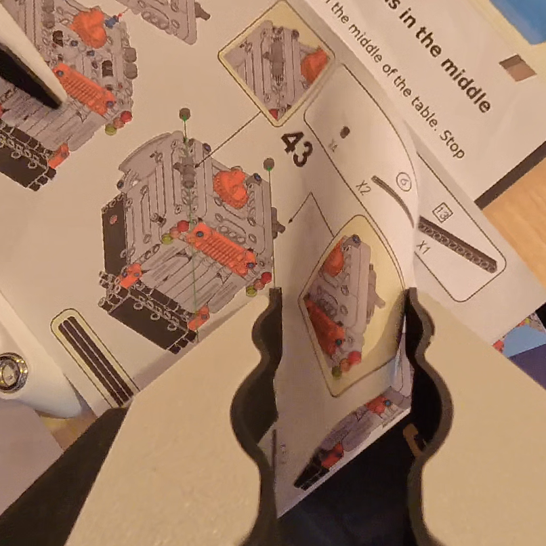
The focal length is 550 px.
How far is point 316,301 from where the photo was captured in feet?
0.471

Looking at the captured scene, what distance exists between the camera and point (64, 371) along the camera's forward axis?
16.9 cm

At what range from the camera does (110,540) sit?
0.069 metres

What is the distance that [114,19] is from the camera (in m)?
0.185

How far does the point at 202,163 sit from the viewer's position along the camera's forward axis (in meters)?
0.172
